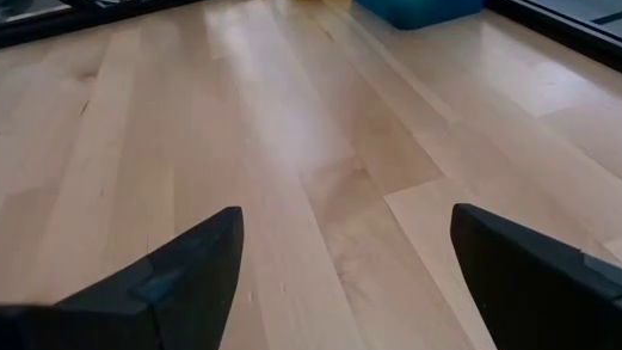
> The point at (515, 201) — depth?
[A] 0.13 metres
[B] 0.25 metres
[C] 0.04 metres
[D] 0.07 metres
B
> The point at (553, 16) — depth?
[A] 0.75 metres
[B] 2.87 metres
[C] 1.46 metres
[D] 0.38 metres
D
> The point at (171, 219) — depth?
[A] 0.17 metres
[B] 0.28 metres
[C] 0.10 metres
B
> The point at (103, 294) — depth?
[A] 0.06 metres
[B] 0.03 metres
A
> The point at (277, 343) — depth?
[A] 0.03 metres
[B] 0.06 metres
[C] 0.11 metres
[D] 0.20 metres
D
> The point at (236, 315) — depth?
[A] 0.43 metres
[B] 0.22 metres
B
